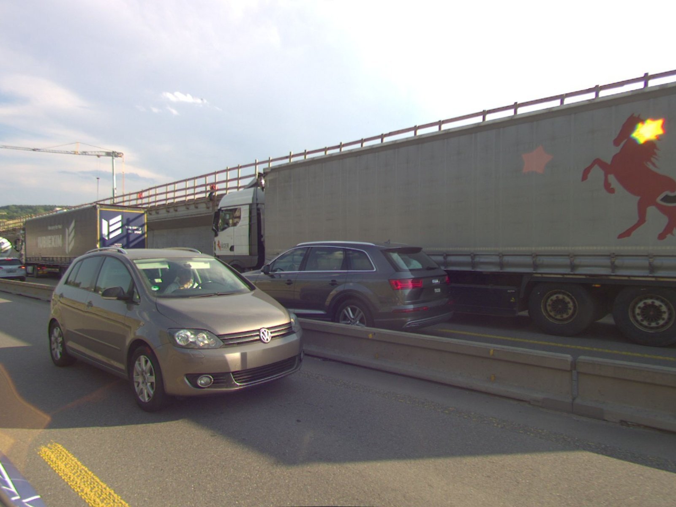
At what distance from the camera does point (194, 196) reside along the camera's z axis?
88.8ft

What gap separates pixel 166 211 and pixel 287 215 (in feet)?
67.8

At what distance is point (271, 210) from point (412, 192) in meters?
4.70

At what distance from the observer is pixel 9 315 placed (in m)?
10.8

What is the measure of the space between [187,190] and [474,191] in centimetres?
2340

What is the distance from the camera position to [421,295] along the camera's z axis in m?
6.01

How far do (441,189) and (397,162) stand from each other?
4.19 ft

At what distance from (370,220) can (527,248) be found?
11.8 ft

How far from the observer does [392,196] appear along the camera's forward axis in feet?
31.5

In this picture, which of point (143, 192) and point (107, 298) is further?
point (143, 192)

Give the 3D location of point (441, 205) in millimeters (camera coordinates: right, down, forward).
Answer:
(2177, -982, 8880)

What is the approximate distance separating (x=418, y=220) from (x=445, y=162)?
1310 millimetres

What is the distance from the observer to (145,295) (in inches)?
192

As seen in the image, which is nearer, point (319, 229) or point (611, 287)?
point (611, 287)

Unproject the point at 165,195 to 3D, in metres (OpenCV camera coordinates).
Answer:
(-12.12, -3.97, 29.54)

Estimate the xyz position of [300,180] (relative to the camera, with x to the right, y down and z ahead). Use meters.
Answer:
(-1.02, -1.97, 11.57)

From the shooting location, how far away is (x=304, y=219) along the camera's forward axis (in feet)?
37.6

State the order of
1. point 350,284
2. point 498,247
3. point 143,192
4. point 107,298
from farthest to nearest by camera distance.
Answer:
point 143,192
point 498,247
point 350,284
point 107,298

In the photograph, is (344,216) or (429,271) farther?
(344,216)

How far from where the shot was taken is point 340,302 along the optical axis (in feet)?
22.7

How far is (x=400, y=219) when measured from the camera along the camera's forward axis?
9.50 metres

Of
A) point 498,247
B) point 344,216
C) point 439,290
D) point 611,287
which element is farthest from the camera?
point 344,216

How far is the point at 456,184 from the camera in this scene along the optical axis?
340 inches
